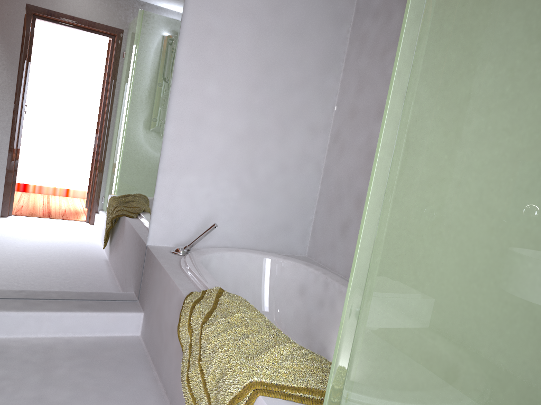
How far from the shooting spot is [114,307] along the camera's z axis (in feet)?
8.19

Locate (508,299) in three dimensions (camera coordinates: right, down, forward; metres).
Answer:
(0.36, 0.15, 0.71)

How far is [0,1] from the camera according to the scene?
2.11 meters

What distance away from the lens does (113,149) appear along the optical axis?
2.43 metres

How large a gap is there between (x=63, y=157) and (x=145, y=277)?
0.76 meters

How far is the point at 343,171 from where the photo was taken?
2.82 m

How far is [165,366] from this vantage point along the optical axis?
204 cm

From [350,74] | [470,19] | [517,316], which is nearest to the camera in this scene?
[517,316]

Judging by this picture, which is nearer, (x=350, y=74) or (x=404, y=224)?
(x=404, y=224)

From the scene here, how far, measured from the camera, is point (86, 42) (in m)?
2.29

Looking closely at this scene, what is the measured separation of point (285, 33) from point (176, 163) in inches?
39.2

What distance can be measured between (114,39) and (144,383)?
165 cm

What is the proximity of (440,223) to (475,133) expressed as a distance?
169 mm

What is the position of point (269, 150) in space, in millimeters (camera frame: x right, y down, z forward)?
(-5, -315, 2837)

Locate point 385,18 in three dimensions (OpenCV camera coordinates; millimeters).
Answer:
(645, -1034, 2631)

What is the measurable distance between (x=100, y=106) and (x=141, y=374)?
1319 mm

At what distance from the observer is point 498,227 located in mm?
736

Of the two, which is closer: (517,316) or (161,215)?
(517,316)

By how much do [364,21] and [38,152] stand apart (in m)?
1.96

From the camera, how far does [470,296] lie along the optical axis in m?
0.77

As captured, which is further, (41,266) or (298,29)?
(298,29)

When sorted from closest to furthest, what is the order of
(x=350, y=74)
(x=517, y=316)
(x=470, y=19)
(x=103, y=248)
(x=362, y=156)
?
(x=517, y=316) → (x=470, y=19) → (x=103, y=248) → (x=362, y=156) → (x=350, y=74)

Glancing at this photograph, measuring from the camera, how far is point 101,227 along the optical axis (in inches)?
97.4
